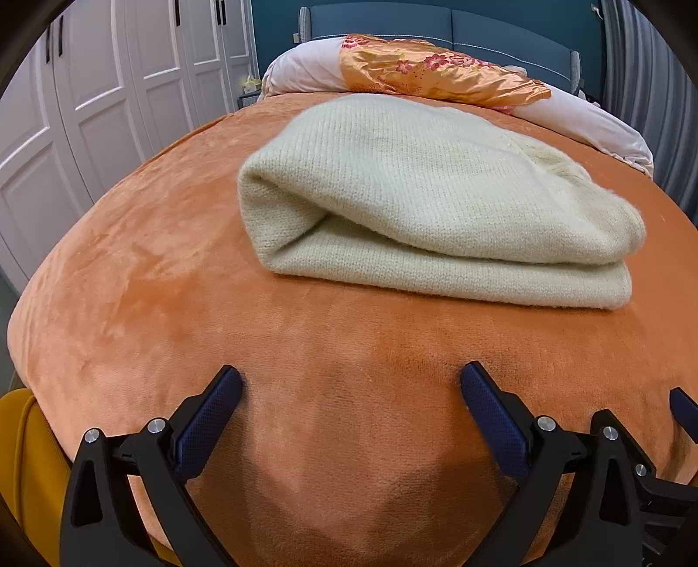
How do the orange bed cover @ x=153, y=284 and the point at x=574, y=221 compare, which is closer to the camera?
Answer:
the point at x=574, y=221
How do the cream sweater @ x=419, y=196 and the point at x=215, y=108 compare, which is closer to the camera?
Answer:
the cream sweater @ x=419, y=196
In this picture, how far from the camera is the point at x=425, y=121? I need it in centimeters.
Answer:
Close to 15.4 centimeters.
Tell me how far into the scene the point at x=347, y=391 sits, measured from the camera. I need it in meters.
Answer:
That's 0.100 meters.
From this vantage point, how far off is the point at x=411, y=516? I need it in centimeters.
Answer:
6.7 centimeters or so.
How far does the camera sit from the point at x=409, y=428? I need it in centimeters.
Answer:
Roughly 8.9 centimeters from the viewpoint.
